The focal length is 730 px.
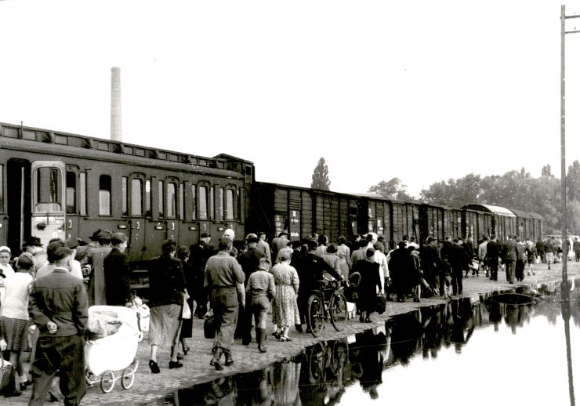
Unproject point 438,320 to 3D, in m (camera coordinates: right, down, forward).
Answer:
(3.30, 2.62, 16.12)

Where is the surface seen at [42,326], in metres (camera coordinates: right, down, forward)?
(-2.38, 1.19, 7.00)

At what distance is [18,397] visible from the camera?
28.1ft

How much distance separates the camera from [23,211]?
54.0ft

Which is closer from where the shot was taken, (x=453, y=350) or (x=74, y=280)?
(x=74, y=280)

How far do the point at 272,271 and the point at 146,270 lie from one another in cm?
771

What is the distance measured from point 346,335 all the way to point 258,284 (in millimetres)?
2761

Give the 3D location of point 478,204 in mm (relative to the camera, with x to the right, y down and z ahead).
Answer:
(13496, 140, 51938)

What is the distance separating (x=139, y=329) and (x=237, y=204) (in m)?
15.6

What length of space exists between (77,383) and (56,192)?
10.6m

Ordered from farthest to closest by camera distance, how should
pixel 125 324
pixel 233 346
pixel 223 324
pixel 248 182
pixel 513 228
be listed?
pixel 513 228
pixel 248 182
pixel 233 346
pixel 223 324
pixel 125 324

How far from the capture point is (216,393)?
8.63 meters

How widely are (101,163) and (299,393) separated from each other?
38.8ft

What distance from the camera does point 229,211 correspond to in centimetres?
2469

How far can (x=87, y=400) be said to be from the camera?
8414 millimetres

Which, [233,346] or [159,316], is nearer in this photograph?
[159,316]

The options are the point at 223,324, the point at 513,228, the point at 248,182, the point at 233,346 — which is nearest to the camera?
the point at 223,324

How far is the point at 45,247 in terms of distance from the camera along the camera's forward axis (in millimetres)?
15852

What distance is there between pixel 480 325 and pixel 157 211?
9909mm

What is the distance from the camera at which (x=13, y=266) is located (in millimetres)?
14320

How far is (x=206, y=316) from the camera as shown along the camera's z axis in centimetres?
1415

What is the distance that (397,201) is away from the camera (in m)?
37.0

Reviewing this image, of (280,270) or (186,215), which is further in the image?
(186,215)
